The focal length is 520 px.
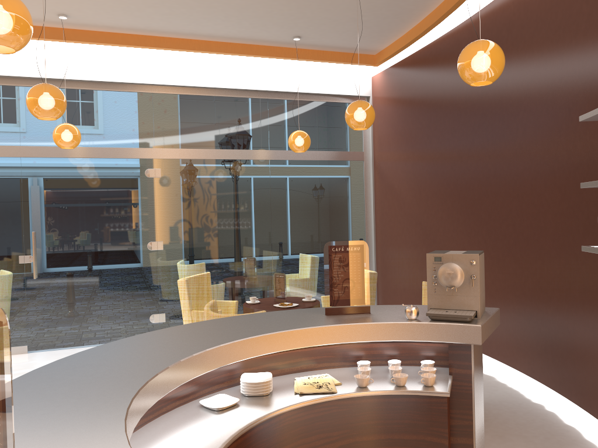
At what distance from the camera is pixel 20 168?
6.56 meters

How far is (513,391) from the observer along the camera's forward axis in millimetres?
4736

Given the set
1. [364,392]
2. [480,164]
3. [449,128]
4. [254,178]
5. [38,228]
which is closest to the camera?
[364,392]

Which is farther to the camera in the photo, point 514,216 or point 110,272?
point 110,272

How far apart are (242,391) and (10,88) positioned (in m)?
5.84

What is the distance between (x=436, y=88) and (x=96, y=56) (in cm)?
440

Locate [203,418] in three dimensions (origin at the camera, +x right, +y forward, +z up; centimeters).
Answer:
(-40, 218, -82)

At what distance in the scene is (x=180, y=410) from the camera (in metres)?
2.27

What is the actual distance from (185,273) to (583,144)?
518 centimetres

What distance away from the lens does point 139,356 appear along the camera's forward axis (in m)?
2.14

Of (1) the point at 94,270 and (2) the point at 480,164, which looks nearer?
(2) the point at 480,164

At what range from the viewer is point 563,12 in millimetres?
4149

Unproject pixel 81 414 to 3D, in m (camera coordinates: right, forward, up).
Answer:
(-0.64, 1.51, -0.56)

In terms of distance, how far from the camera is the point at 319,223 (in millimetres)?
7916

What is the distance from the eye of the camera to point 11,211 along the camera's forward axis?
21.4ft

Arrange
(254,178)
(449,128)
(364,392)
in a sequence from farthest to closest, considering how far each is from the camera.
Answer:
(254,178)
(449,128)
(364,392)

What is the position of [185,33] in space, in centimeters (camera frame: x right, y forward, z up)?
(-142, 653, 240)

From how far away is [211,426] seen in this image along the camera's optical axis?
2099 millimetres

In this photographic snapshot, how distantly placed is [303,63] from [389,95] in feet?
4.42

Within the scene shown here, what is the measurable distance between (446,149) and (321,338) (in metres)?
4.26

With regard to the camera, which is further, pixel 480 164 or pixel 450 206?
pixel 450 206

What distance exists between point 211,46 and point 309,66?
1590 millimetres

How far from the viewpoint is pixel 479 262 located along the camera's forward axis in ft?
8.83
